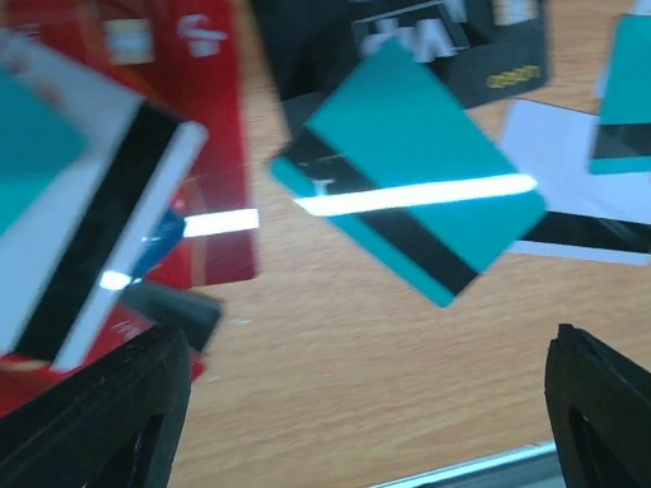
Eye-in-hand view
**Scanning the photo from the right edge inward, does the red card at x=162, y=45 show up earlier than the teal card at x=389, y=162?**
no

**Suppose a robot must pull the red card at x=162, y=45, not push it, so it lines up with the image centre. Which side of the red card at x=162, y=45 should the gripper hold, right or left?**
right

